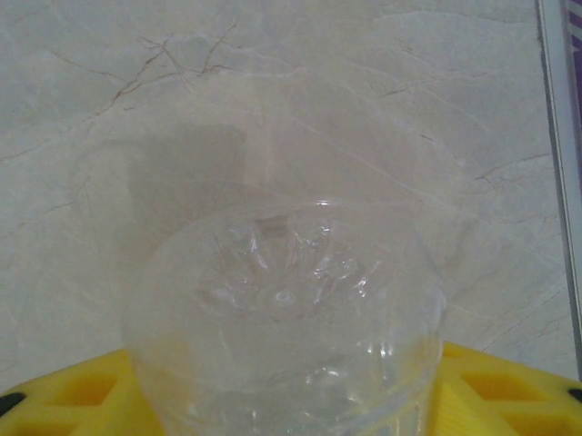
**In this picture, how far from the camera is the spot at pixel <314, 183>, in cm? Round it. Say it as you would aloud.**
thirteen centimetres

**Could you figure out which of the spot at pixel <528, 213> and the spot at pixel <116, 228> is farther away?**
the spot at pixel <528, 213>

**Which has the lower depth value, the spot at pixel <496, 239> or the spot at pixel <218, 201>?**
the spot at pixel <218, 201>

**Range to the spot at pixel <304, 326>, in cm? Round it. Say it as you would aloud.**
eleven centimetres

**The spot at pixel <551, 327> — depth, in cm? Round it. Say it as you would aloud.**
seventeen centimetres

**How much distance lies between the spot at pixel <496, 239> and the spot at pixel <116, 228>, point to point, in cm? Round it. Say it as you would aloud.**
fifteen centimetres

